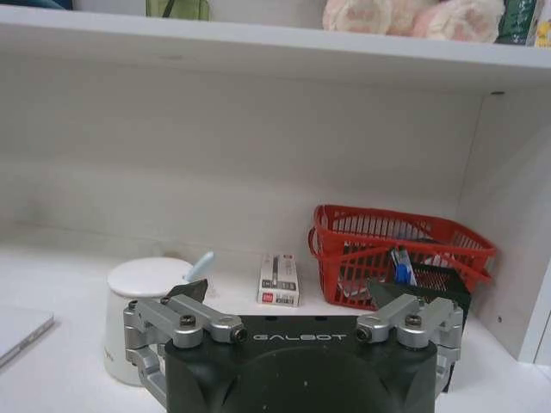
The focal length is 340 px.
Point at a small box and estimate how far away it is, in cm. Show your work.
Position in the image: (278, 279)
Edge pixels: (259, 280), (298, 280)
Size in pixels = 298 - 259 = 39 px
Actual size ≈ 5.8 cm
Depth = focal length · actual size / size in pixels = 340 · 5.8 / 39 = 50.6 cm
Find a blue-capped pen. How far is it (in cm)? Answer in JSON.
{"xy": [399, 266], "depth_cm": 32.4}
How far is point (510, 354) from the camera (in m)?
0.41
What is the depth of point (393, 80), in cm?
48.5
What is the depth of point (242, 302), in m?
0.47
